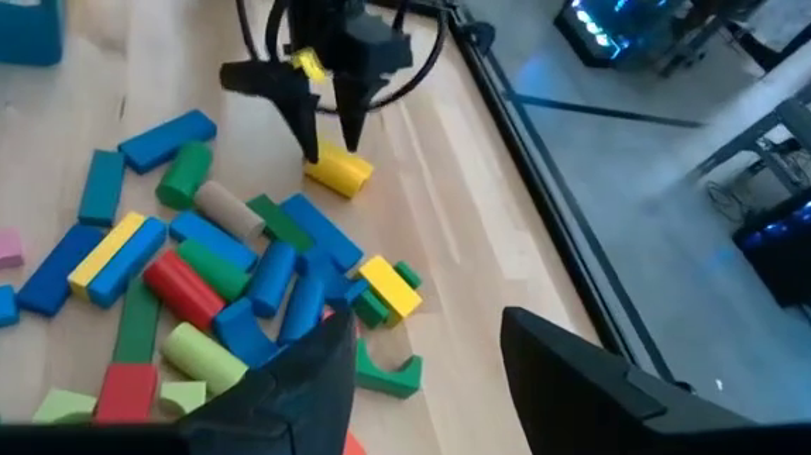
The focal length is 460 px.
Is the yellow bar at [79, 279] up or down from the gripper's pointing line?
Down
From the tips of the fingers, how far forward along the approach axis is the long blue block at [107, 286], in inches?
8.2 inches
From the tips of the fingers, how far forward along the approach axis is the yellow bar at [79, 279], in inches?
8.1 inches
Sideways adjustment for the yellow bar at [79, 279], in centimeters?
Left by 23.6 centimeters
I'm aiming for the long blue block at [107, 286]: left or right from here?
Left
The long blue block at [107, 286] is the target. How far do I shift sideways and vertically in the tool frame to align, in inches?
Left by 8.6 inches / down by 3.3 inches
